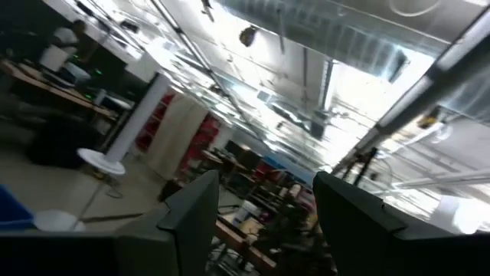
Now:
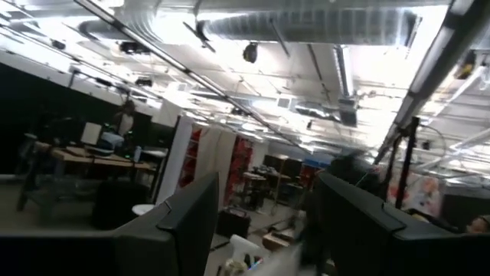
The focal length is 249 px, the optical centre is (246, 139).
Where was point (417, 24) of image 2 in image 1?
[405, 66]
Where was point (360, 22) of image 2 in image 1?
[358, 45]
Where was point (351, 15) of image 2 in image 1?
[353, 35]
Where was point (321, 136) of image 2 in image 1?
[287, 139]
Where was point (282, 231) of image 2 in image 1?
[224, 216]
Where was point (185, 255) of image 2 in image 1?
on the gripper
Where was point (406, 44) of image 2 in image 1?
[389, 80]
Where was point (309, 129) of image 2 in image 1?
[278, 129]
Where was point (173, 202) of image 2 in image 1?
on the gripper
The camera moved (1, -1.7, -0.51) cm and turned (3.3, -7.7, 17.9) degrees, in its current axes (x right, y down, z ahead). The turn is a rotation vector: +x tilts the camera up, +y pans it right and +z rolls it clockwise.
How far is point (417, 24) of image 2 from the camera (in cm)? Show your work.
Same point in image 1: (405, 66)
Lens distortion: small
Corrected for the turn = (405, 66) rotated by (-3.3, 7.7, -17.9) degrees = (420, 21)
Disparity in x = 420 - 417 = 3 px, too small to triangulate
Depth ≈ 181.1 cm
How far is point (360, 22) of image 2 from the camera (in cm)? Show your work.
Same point in image 1: (358, 45)
Lens distortion: small
Corrected for the turn = (358, 45) rotated by (-3.3, 7.7, -17.9) degrees = (362, 19)
Disparity in y = 19 - 22 = -3 px, too small to triangulate
Depth ≈ 196.7 cm
